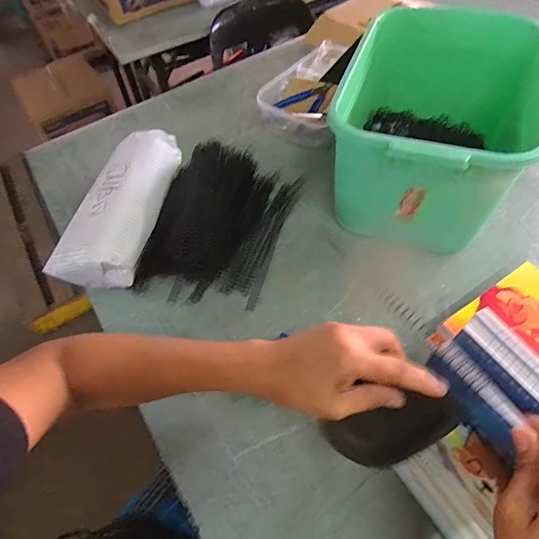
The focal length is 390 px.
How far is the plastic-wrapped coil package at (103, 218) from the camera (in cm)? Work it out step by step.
Opposite edges: (161, 129), (82, 287)
Actual span: about 26.2 cm
Span in the image = sqrt((161 - 82)^2 + (287 - 129)^2) = 177 px
Depth = focal length * actual span / span in the image = 390 * 26.2 / 177 = 57.7 cm
